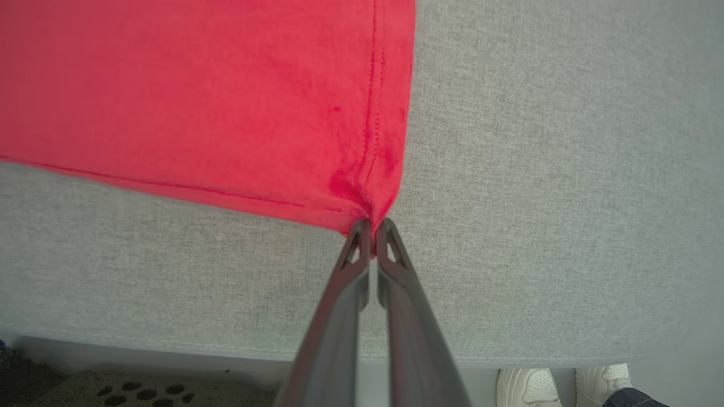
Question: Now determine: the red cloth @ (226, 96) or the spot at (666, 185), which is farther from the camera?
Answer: the spot at (666, 185)

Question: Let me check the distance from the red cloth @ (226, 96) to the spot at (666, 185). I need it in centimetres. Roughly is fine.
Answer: approximately 31 centimeters

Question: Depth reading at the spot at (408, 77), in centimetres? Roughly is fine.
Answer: approximately 17 centimeters

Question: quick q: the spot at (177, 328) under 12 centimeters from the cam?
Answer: nope

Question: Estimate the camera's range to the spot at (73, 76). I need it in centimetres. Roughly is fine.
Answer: approximately 13 centimeters

